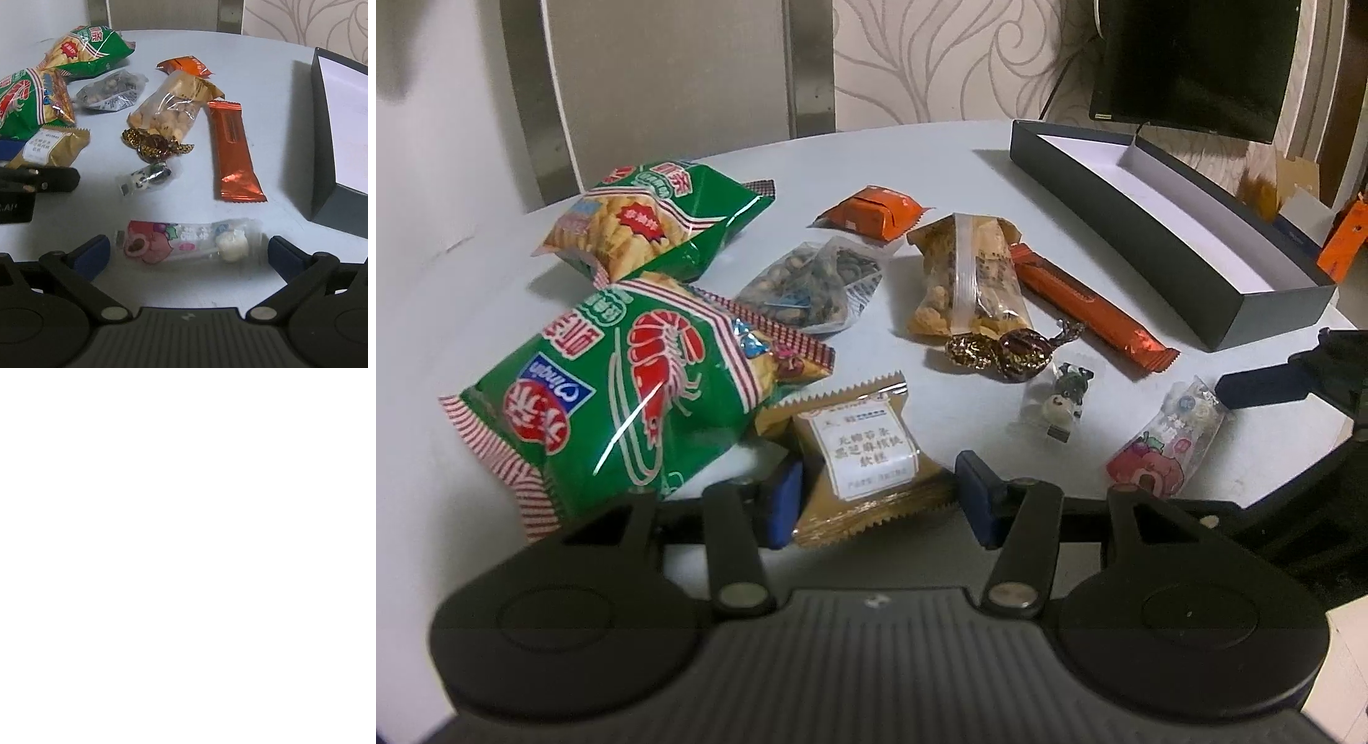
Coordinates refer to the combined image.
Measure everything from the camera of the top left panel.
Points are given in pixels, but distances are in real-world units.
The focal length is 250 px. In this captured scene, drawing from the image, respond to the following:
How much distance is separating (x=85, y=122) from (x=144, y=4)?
44.1 centimetres

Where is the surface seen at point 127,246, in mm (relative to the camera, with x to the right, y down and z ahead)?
(-37, 41, 158)

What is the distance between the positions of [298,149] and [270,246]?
0.124 meters

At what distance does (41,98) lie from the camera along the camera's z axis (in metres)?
0.205

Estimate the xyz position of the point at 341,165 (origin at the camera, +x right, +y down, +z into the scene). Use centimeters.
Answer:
(14.8, -1.7, 20.3)

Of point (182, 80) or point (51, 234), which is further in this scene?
point (182, 80)

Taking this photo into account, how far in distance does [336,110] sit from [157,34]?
371 mm

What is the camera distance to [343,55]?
51.0 cm

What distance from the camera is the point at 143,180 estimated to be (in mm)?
183

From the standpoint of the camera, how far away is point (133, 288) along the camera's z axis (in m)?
0.141

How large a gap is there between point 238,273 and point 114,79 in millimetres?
223

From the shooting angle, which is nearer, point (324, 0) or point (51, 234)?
point (51, 234)

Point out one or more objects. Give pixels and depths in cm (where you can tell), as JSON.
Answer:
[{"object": "orange bar", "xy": [234, 150], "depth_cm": 19.9}, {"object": "foil sweets", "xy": [156, 145], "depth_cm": 20.5}, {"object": "clear nut bag", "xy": [169, 109]}, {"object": "seed pouch", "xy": [110, 94], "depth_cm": 24.1}, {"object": "small wrapped sweet", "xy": [144, 178], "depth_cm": 18.3}, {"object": "pale counter", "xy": [258, 55], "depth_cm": 36.9}]

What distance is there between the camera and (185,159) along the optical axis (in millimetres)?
210

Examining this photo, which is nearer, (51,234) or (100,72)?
(51,234)

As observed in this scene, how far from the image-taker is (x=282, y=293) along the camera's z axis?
0.211 feet

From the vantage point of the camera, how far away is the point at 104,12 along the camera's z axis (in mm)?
510

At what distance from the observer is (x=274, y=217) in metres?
0.173
